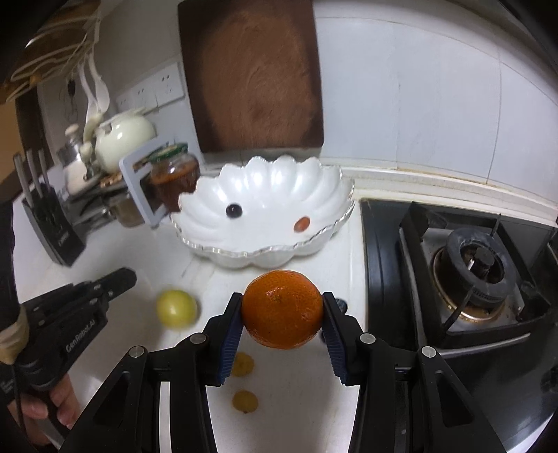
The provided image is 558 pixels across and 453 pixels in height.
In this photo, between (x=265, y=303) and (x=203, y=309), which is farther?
(x=203, y=309)

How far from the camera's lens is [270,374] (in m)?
0.178

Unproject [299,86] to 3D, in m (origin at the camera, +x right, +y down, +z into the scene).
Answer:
(0.030, -0.260, 0.297)

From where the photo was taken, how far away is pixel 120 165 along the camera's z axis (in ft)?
0.951

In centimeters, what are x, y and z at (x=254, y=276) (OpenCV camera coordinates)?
(-3.6, 4.8, 27.8)

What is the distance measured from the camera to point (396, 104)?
0.296 metres

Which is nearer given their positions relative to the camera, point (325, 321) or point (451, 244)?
point (325, 321)

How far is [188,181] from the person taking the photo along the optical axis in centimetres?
35.8

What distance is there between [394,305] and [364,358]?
0.175 meters

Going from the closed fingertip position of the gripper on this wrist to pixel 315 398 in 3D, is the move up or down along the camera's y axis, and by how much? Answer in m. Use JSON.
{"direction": "down", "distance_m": 0.107}

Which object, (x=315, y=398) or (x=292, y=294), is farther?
(x=315, y=398)

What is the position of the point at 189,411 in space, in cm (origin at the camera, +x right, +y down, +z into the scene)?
(-2.6, 4.8, 4.1)

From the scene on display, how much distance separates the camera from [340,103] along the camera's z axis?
327 mm

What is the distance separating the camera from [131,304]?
25.6 cm

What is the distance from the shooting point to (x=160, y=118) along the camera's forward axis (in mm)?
409

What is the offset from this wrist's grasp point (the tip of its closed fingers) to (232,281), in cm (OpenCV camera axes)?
(-6.7, 1.8, 14.7)

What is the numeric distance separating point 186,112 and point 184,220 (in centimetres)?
28.2

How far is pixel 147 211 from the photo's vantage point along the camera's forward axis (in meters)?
0.365

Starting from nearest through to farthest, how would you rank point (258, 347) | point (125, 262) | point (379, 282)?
point (258, 347), point (379, 282), point (125, 262)

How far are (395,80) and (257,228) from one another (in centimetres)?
36.7

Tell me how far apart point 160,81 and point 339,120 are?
413mm

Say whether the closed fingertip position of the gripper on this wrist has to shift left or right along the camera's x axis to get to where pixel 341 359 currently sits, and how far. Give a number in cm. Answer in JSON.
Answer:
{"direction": "right", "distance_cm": 2.2}

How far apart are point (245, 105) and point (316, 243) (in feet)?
0.963

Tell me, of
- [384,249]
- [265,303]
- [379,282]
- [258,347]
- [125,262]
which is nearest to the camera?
[265,303]

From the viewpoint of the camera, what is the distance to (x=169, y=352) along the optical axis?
7.0 centimetres

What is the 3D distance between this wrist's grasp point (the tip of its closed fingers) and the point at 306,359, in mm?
101

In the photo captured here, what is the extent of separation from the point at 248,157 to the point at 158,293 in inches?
13.01
